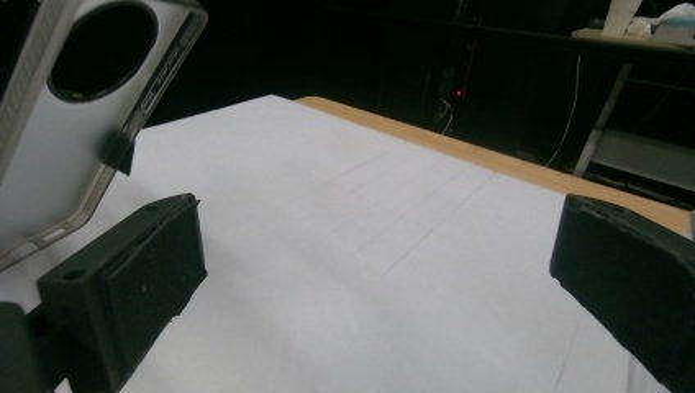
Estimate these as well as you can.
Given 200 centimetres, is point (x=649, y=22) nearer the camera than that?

Yes

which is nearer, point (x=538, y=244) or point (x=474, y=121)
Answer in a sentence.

Weighing point (x=538, y=244) against point (x=474, y=121) for camera distance, the nearer is point (x=538, y=244).

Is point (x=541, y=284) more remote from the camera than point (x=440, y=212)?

No

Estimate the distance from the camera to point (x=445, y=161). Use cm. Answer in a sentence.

From the look of it, point (x=445, y=161) is 42.8 centimetres from the camera.

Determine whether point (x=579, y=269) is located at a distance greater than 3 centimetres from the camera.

Yes

